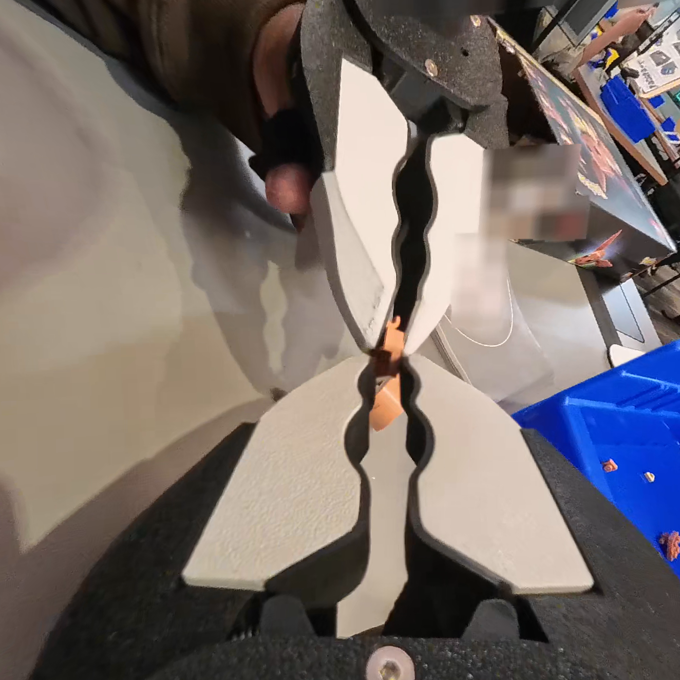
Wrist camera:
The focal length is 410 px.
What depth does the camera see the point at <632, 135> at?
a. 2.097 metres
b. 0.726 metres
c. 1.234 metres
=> a. 2.097 metres
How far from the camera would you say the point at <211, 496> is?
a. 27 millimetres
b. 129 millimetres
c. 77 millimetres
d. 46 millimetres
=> c. 77 millimetres
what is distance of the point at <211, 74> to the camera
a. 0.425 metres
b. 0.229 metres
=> b. 0.229 metres
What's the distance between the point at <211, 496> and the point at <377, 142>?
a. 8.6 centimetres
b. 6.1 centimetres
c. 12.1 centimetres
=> c. 12.1 centimetres
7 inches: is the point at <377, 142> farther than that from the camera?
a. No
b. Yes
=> a. No
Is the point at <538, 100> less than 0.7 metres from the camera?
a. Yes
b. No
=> a. Yes
